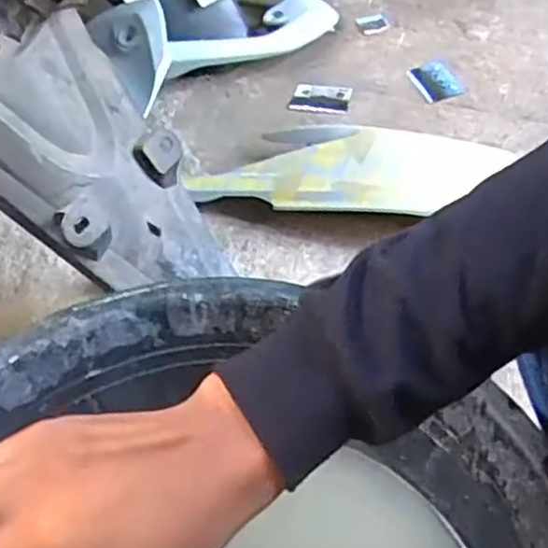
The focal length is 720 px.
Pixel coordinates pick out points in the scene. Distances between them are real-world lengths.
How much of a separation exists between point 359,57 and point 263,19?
0.176 metres

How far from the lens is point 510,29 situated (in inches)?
44.29

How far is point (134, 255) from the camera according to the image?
679 mm

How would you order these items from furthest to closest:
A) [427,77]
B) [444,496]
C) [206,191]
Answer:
[427,77] > [206,191] > [444,496]

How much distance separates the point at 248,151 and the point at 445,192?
29.8cm

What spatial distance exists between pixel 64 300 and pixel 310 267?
0.290 m

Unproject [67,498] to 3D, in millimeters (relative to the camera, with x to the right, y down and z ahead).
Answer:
(-69, 76, 255)

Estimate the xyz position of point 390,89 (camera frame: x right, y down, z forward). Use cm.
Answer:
(17.6, -28.0, 106.5)

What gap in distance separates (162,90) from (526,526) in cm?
82.9

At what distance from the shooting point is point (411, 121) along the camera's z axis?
1010 mm

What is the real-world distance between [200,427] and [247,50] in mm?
889

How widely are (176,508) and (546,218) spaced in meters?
0.193

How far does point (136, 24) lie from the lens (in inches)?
39.75

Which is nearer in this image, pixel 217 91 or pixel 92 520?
pixel 92 520

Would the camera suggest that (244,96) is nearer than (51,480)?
No

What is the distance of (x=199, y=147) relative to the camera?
1.022 meters

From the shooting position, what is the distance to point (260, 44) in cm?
108.9

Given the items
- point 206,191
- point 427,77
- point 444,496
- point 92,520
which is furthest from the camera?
point 427,77

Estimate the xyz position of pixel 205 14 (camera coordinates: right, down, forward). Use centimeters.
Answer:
(-10.2, -39.5, 109.5)

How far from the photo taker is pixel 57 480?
26.0 centimetres

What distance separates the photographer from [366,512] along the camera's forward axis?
0.551 meters

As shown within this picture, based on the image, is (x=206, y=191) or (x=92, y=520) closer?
(x=92, y=520)

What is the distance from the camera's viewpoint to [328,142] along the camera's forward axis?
910mm
